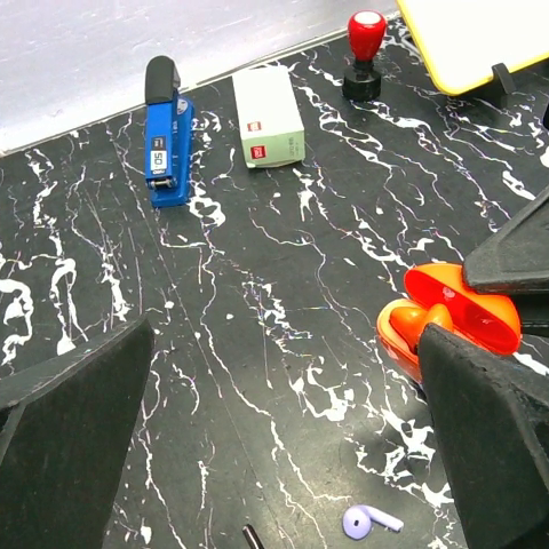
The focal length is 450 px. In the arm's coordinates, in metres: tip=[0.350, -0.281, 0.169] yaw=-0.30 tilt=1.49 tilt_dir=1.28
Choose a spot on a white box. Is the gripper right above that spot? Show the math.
White box: at (269, 119)
Spot straight below the gripper: (296, 454)
Offset right in the image ≈ -0.022 m
Offset up in the image ≈ 0.275 m
Image right, in the arm's axes = (cos(yaw), sin(yaw)) = (cos(-0.30), sin(-0.30)) = (0.955, -0.296)
Image up, in the arm's axes = (-sin(yaw), cos(yaw)) = (0.296, 0.955)
Move = offset right × image right + offset up × image up = -0.022 × (0.955, -0.296) + 0.275 × (0.296, 0.955) = (0.060, 0.269) m
Target = tip + move = (0.350, -0.281) + (0.060, 0.269) = (0.410, -0.012) m
Length of the move = √(0.060² + 0.269²) = 0.276 m
Lined up (within 0.02 m)? 0.276 ≥ 0.02, so no
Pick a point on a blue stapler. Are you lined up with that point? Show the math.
Blue stapler: at (170, 111)
Spot straight below the gripper: (296, 454)
Offset right in the image ≈ -0.111 m
Offset up in the image ≈ 0.284 m
Image right, in the arm's axes = (cos(yaw), sin(yaw)) = (cos(-0.30), sin(-0.30)) = (0.955, -0.296)
Image up, in the arm's axes = (-sin(yaw), cos(yaw)) = (0.296, 0.955)
Move = offset right × image right + offset up × image up = -0.111 × (0.955, -0.296) + 0.284 × (0.296, 0.955) = (-0.022, 0.304) m
Target = tip + move = (0.350, -0.281) + (-0.022, 0.304) = (0.328, 0.023) m
Length of the move = √((-0.022)² + 0.304²) = 0.305 m
Lined up (within 0.02 m)? 0.305 ≥ 0.02, so no
